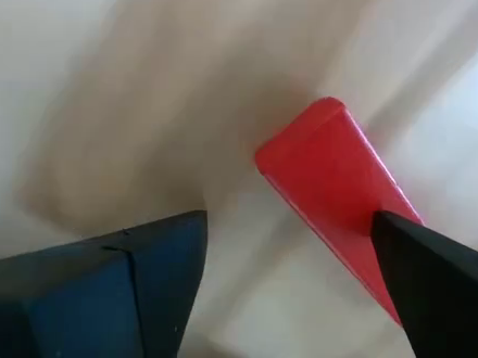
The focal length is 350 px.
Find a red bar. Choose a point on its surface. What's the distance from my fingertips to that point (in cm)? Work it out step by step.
Where the fingertips would meet: at (291, 227), depth ≈ 11.0 cm
Red bar: at (337, 190), depth ≈ 10.1 cm
Forward = object depth - fingertip depth = 10.1 - 11.0 = -0.9 cm
Right of the fingertips ≈ 1.2 cm
Down from the fingertips ≈ -1.2 cm
Total distance = sqrt(forward^2 + right^2 + down^2) = sqrt((-0.9)^2 + 1.2^2 + (-1.2)^2) = 1.9 cm
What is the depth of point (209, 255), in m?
0.116
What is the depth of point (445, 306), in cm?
7.2
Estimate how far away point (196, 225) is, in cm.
9.5
